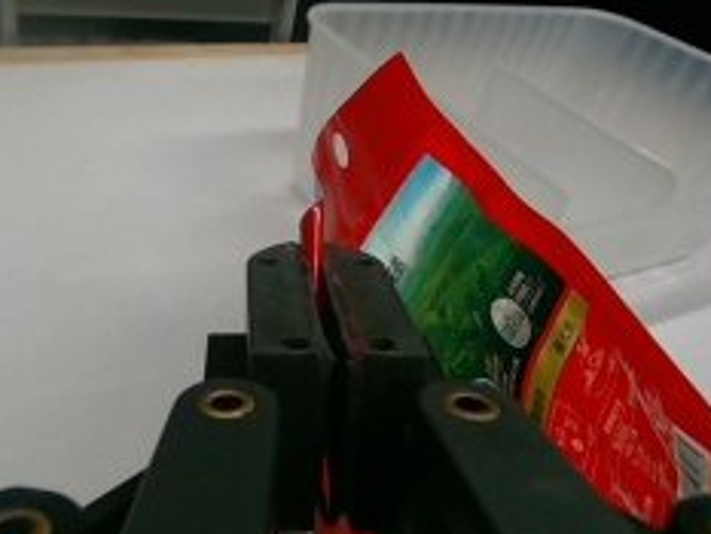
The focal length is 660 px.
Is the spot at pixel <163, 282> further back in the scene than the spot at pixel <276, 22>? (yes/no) No
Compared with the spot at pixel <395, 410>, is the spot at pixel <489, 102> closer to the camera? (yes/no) No
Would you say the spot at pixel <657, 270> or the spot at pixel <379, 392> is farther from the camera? Looks like the spot at pixel <657, 270>.
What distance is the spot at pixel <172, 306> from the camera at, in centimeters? The depth is 26.1 centimeters.
